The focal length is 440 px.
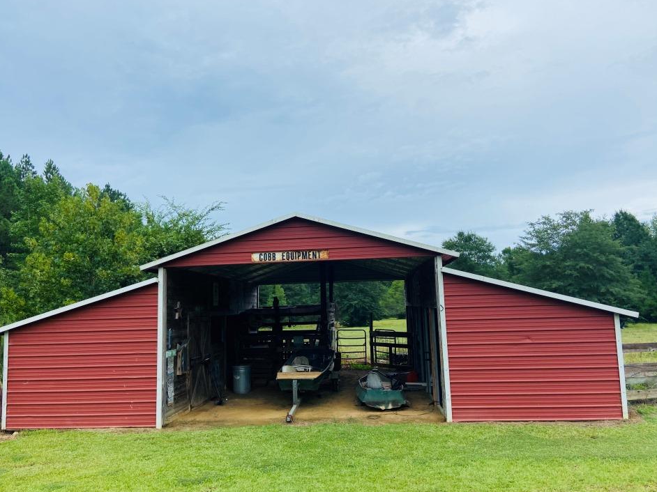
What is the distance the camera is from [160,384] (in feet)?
27.3

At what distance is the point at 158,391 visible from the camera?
8.31 metres

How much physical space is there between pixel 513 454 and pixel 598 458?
1.03 m

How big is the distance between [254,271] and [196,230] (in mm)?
11149

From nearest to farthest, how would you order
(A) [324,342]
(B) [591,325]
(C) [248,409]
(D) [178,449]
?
(D) [178,449], (B) [591,325], (C) [248,409], (A) [324,342]

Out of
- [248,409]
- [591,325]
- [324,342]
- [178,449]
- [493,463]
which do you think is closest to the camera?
[493,463]

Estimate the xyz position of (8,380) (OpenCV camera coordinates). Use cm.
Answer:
(-621, 261, 832)

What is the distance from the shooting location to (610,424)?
7614 millimetres

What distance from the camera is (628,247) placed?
4106 cm

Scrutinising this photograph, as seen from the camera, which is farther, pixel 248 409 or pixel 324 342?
pixel 324 342

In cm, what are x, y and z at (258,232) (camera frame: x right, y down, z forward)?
(-139, -26, 866)

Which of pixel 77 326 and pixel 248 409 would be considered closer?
pixel 77 326

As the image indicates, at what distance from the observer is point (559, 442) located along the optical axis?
660 centimetres

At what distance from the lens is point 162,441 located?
23.6ft

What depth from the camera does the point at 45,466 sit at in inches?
238

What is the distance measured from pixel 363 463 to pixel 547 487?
217 cm

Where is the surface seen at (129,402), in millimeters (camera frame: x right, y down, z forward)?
(-3844, 3025, 8321)

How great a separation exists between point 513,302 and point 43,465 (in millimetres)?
8114

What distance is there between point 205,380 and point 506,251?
222ft

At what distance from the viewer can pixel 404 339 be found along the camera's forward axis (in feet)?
90.0

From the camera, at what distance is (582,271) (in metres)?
35.6

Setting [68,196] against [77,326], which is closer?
[77,326]

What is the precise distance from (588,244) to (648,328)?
7.38m
